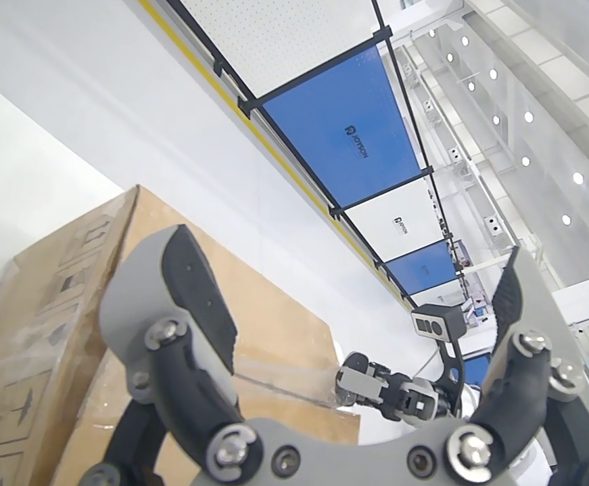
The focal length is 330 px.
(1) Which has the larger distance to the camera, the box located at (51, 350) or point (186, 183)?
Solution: Point (186, 183), by depth.
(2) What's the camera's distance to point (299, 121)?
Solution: It's 8.2 ft away.
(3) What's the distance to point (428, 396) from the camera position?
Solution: Roughly 1.1 ft from the viewpoint.
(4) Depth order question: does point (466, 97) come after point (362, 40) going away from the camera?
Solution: Yes.
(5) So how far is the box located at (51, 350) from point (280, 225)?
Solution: That's roughly 6.8 ft.
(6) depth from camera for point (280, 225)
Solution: Maybe 7.4 ft.
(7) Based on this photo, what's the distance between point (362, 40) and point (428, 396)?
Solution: That's roughly 7.5 ft.
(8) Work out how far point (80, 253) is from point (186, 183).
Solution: roughly 4.6 ft
